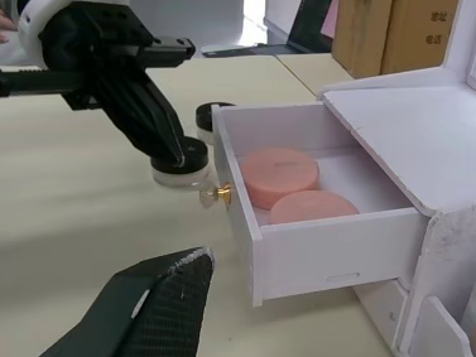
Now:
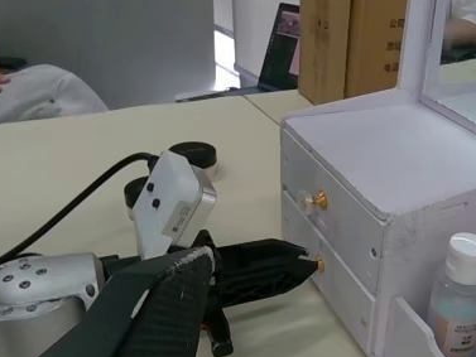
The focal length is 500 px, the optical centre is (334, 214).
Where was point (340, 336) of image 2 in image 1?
[364, 325]
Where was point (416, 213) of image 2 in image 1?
[463, 212]
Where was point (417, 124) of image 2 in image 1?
[464, 108]
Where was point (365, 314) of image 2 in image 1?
[395, 309]
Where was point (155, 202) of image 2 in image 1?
moved
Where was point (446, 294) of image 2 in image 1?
out of view
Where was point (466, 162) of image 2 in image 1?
out of view
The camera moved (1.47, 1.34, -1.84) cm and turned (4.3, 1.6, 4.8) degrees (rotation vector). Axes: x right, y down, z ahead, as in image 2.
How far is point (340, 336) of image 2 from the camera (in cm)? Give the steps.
Same point in image 1: (364, 325)
Lens distortion: small
Without the rotation = (364, 325) rotated by (-4.3, -1.6, -4.8) degrees = (361, 362)
Parallax in y = 362 - 336 = 26 px
Pixels from centre = 362 - 214 = 148 px
Depth = (focal length · move down - pixels from centre · move ahead) / parallax = (500 · 1.34 - 148 · (-1.84)) / 26 = (670 - (-272.32)) / 26 = 942.32 / 26 = 36.2 cm
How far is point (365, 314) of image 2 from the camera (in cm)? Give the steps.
Same point in image 1: (395, 309)
Lens distortion: small
Without the rotation = (395, 309) rotated by (-4.3, -1.6, -4.8) degrees = (391, 343)
Parallax in y = 343 - 314 = 29 px
Pixels from centre = 343 - 214 = 129 px
Depth = (focal length · move down - pixels from centre · move ahead) / parallax = (500 · 1.34 - 129 · (-1.84)) / 29 = (670 - (-237.36)) / 29 = 907.36 / 29 = 31.3 cm
